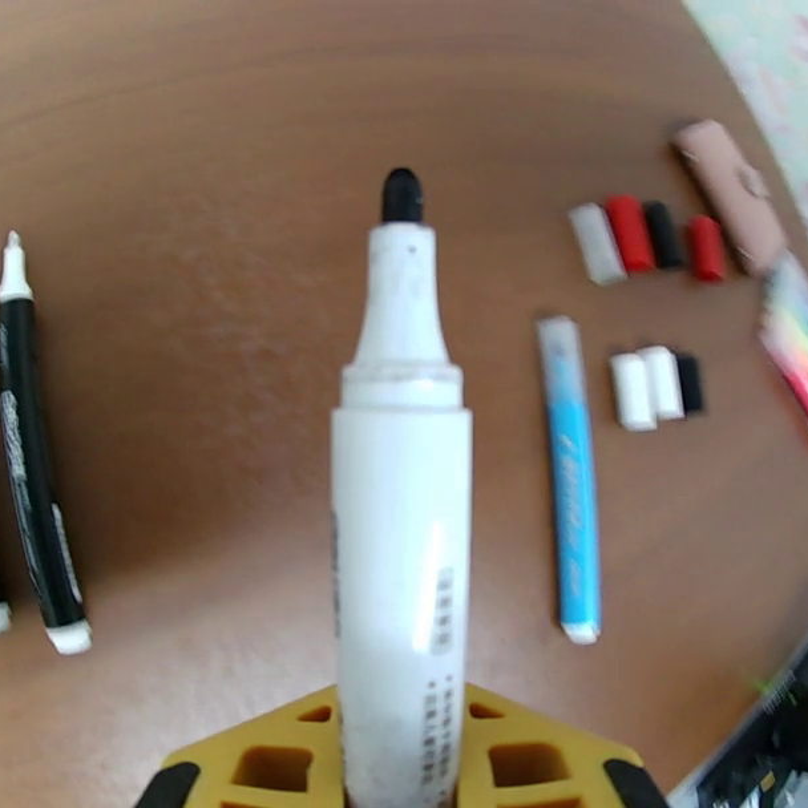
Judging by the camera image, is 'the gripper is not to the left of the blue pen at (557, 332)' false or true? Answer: False.
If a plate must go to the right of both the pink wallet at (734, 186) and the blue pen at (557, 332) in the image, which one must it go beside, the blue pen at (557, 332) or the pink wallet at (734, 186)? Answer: The pink wallet.
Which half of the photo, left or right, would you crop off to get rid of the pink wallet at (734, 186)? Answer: Right.
